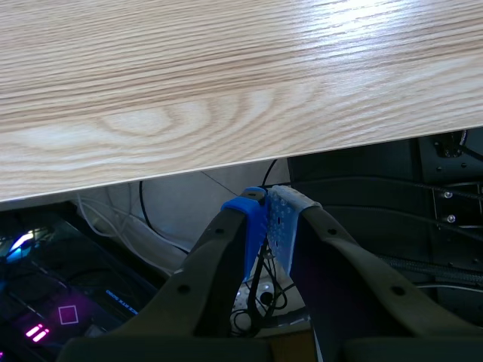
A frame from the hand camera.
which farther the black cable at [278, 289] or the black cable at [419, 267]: The black cable at [278, 289]
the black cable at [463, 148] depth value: 349 mm
